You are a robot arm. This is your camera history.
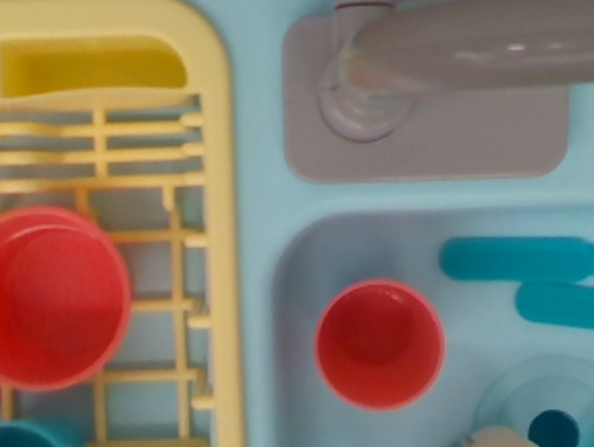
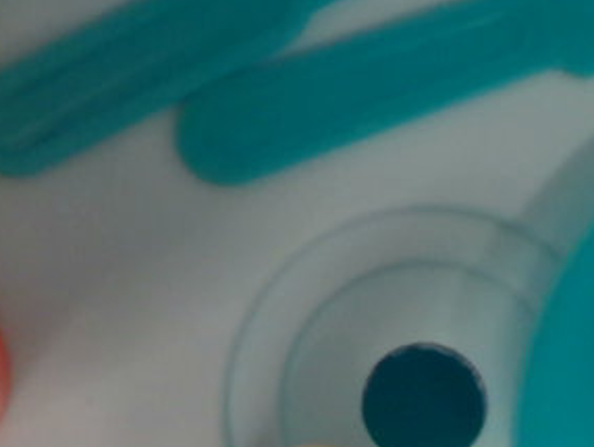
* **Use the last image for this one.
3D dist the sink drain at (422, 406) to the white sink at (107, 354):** 4.6 cm.
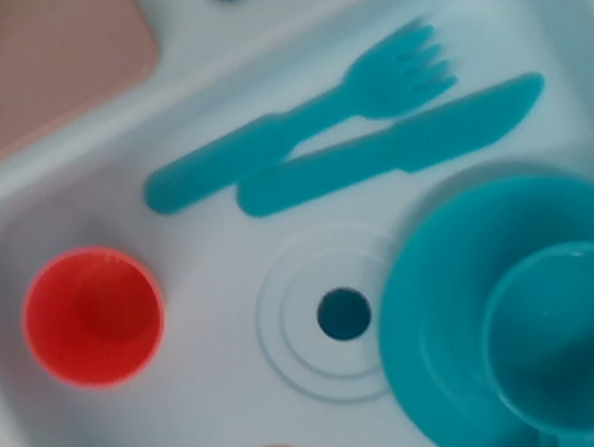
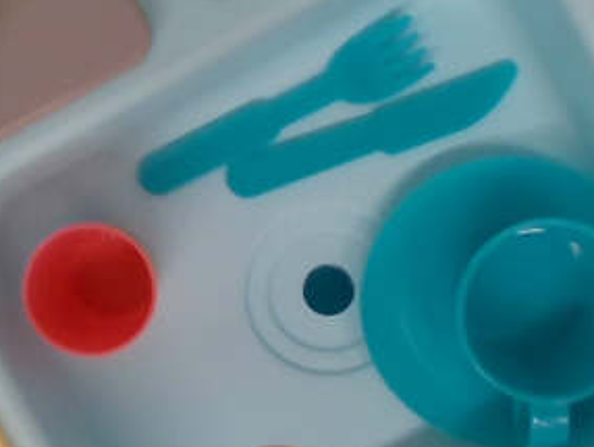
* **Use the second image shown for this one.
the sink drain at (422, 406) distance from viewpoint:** 18.3 cm.
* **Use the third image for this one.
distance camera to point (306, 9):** 35.3 cm.
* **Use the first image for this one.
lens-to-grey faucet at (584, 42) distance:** 21.8 cm.
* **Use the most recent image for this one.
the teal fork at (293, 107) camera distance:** 43.5 cm.
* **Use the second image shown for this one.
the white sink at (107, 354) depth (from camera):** 18.0 cm.
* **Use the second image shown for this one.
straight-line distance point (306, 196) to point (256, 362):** 2.5 cm.
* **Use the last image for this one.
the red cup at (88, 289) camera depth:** 43.4 cm.
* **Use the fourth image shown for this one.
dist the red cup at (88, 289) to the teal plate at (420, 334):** 11.5 cm.
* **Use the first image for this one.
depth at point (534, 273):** 44.7 cm.
